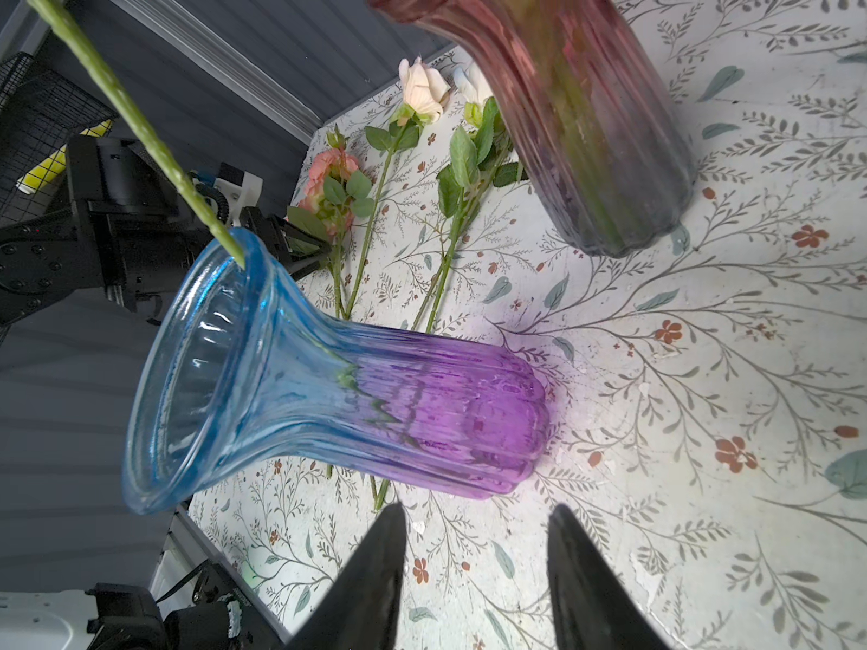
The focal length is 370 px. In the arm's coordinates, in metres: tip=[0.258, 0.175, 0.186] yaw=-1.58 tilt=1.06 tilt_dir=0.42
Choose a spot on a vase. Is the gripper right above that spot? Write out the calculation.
Vase: pixel (265, 380)
Spot straight below the gripper: (642, 510)
Gap right in the image ≈ -0.060 m
Gap up in the image ≈ 0.039 m
Image right, in the arm's axes = (cos(yaw), sin(yaw)) = (cos(-1.58), sin(-1.58)) = (-0.009, -1.000)
Image up, in the arm's axes = (-sin(yaw), cos(yaw)) = (1.000, -0.009)
Move = gap right × image right + gap up × image up = -0.060 × (-0.009, -1.000) + 0.039 × (1.000, -0.009) = (0.040, 0.060) m
New position = tip + move = (0.258, 0.175) + (0.040, 0.060) = (0.298, 0.235) m
Distance to move = √(0.040² + 0.060²) = 0.072 m
Lined up (within 0.02 m)? 0.072 ≥ 0.02, so no
